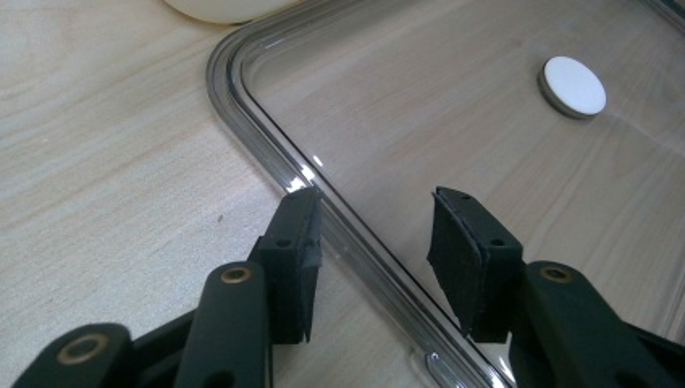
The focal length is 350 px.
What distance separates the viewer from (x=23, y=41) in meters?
0.114

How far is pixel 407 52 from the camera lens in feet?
0.527

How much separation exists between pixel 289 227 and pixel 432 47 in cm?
12.9

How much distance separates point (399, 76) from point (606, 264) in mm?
116

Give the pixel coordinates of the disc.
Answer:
(574,86)

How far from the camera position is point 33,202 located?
0.317 feet

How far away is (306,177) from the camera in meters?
0.122

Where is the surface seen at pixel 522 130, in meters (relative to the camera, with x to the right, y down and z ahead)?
(0.083, -0.030, 0.161)

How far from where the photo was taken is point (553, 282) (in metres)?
0.064

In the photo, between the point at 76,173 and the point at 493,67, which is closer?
the point at 76,173

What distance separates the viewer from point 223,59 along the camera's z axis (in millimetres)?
131

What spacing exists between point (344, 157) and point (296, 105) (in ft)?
0.089

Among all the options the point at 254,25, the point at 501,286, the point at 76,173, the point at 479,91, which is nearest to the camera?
the point at 501,286

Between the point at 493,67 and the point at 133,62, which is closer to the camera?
the point at 133,62

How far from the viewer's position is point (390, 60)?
0.509 feet

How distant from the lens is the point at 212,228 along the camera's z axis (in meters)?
0.107

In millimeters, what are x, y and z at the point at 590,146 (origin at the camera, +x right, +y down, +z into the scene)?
(121, -23, 170)

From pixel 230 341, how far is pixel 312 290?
0.034 meters
